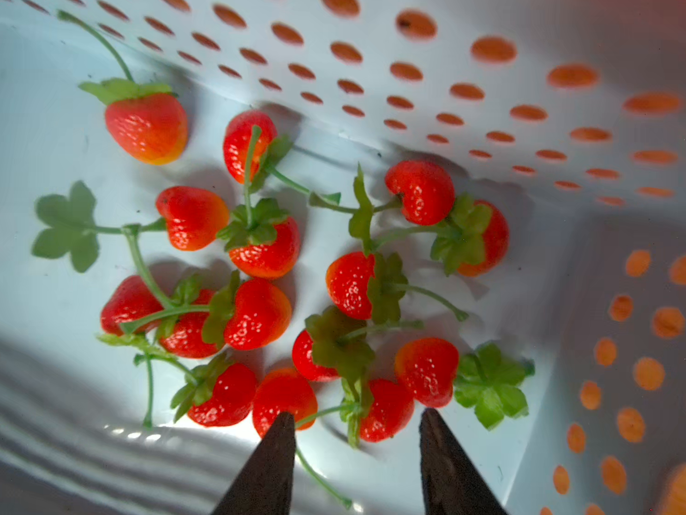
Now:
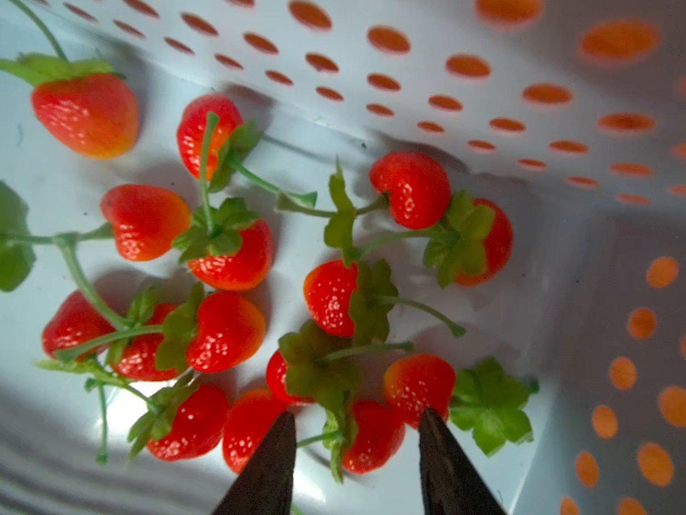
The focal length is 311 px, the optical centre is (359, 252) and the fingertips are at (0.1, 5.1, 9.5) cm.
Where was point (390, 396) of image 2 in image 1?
[401, 373]
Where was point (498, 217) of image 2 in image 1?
[496, 215]
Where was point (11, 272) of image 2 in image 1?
[84, 256]
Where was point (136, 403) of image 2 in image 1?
[177, 377]
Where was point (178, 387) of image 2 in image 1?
[214, 363]
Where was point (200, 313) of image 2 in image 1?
[237, 296]
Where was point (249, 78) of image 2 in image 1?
[285, 98]
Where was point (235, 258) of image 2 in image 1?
[270, 248]
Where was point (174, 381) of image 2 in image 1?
[209, 359]
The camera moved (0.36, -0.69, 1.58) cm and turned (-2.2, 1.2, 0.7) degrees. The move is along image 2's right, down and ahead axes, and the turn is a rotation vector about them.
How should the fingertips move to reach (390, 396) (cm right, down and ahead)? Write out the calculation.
In image 1: (401, 373)
Lens distortion: small
Corrected for the turn = (401, 373) rotated by (2.2, -1.2, -0.7) degrees = (395, 359)
Disparity in y = 359 - 396 = -37 px
Pixels from centre = 359 - 252 = 107 px
Depth = (focal length × move down - pixels from centre × move ahead) / disparity = (311 × (-0.69) - 107 × 1.58) / (-37) = (-214.59 - 169.06) / (-37) = -383.65 / (-37) = 10.4 cm
Right of the camera ≈ 1.0 cm
Down from the camera ≈ 4.5 cm
Offset = (right, down, depth) - fingertips = (1.0, 4.5, 10.4) - (0.1, 5.1, 9.5) = (0.9, -0.6, 0.9) cm
Between the fingers? maybe
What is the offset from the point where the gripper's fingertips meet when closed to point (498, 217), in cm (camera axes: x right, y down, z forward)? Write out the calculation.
In image 1: (496, 215)
Lens distortion: small
Corrected for the turn = (496, 215) rotated by (2.2, -1.2, -0.7) degrees = (488, 202)
Disparity in y = 202 - 217 = -15 px
Pixels from centre = 202 - 252 = -50 px
Depth = (focal length × move down - pixels from centre × move ahead) / disparity = (311 × (-0.69) - (-50) × 1.58) / (-15) = (-214.59 - (-79)) / (-15) = -135.59 / (-15) = 9.0 cm
Right of the camera = (x - centre x) × depth / focal length = (498 - 359) × 9.0 / 311 = 4.0 cm
Down from the camera = (y - centre y) × depth / focal length = (217 - 252) × 9.0 / 311 = -1.0 cm
Offset = (right, down, depth) - fingertips = (4.0, -1.0, 9.0) - (0.1, 5.1, 9.5) = (3.9, -6.1, -0.5) cm
Between the fingers? no
